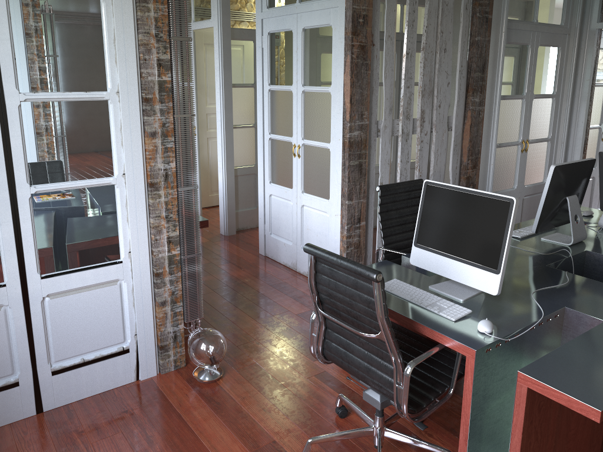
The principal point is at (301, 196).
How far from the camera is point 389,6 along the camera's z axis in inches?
137

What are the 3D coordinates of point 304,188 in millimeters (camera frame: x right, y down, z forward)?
(27, -74, 4394)

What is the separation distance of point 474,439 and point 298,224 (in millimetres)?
2702

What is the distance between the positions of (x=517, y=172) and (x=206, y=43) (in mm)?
3943

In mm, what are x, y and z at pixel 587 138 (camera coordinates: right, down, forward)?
(2861, -582, 5206)

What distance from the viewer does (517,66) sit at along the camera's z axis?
4499mm

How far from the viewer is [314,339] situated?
3.45 meters

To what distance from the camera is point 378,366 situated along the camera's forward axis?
2.07 m

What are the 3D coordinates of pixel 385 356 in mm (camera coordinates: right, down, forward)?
(327, 623, 2029)

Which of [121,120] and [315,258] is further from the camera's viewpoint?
[121,120]

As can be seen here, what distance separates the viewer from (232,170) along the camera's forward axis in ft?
18.2

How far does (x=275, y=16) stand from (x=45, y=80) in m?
2.39

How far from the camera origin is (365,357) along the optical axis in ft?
6.98

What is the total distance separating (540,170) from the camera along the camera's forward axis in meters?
5.04

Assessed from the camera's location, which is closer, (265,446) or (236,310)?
(265,446)

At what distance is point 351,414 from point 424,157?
2.04 metres

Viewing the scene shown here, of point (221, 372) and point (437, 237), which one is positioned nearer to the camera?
point (437, 237)

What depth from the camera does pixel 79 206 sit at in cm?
262

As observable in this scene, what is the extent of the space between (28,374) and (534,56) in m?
4.49

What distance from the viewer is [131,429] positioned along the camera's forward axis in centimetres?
256

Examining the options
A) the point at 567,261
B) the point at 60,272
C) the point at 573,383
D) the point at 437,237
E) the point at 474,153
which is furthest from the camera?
the point at 474,153

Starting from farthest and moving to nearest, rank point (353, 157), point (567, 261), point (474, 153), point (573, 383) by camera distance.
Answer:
point (474, 153)
point (353, 157)
point (567, 261)
point (573, 383)

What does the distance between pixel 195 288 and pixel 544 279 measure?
1.87m
